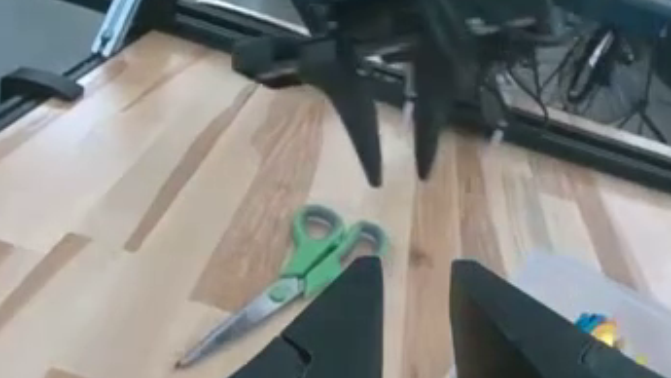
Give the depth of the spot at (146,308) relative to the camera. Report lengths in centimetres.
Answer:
about 37.0 cm
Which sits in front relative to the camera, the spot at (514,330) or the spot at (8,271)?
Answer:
the spot at (514,330)
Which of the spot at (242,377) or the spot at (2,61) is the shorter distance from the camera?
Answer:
the spot at (242,377)
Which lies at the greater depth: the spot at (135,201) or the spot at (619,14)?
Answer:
the spot at (619,14)
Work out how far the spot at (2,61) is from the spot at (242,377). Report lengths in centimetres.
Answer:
about 281.2 cm
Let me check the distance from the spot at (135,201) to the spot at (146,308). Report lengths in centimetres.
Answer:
about 10.6 cm
